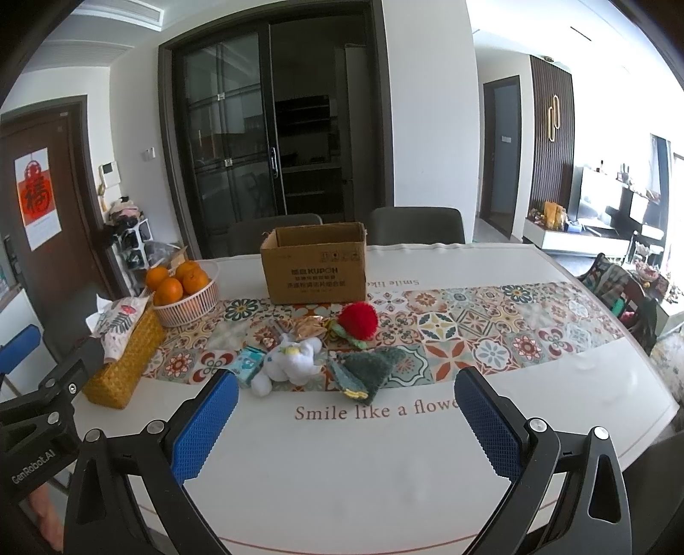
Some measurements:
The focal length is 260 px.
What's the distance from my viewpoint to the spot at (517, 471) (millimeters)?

Maybe 53 millimeters.

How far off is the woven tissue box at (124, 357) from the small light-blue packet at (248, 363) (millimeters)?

284 millimeters

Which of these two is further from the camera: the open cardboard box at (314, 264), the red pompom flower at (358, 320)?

The open cardboard box is the more distant one.

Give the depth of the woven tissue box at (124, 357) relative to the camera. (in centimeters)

I'd estimate 38.6 centimeters.

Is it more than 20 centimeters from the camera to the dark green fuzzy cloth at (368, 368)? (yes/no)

Yes

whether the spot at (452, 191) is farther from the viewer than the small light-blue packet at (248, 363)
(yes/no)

Yes

